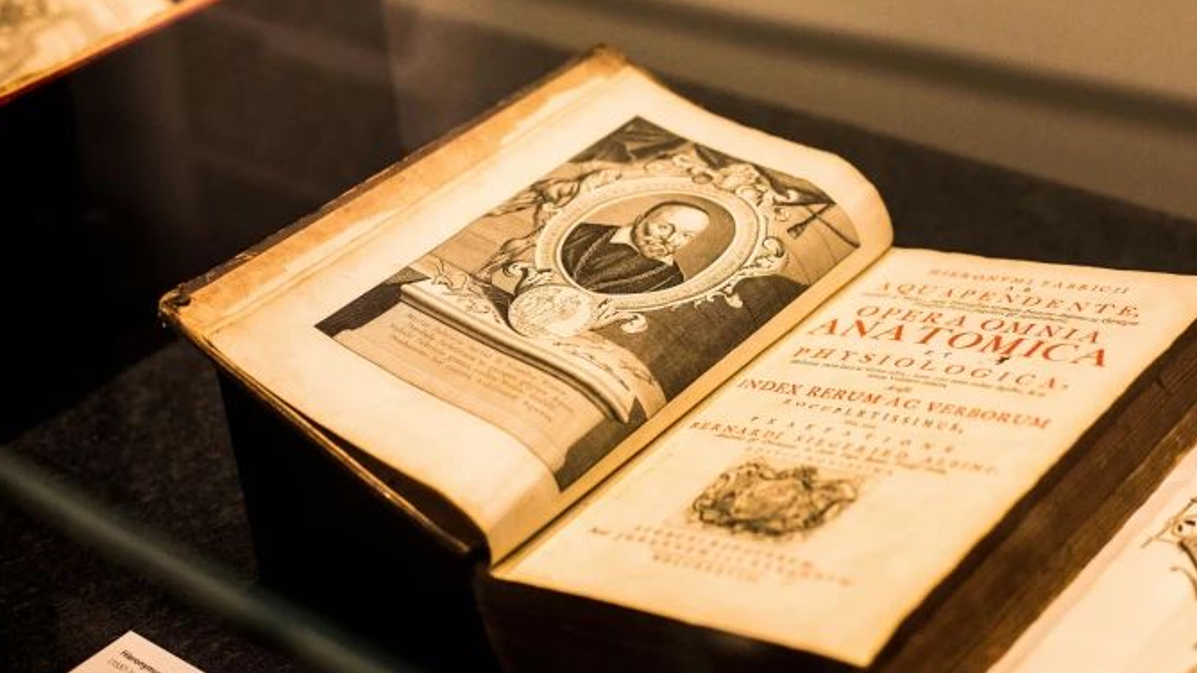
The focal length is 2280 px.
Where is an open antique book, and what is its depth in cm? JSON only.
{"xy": [718, 407], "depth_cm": 128.4}
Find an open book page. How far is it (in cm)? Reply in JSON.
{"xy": [866, 448], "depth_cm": 120.9}
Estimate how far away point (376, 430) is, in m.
1.22
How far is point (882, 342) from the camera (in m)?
1.31
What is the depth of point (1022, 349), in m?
1.27
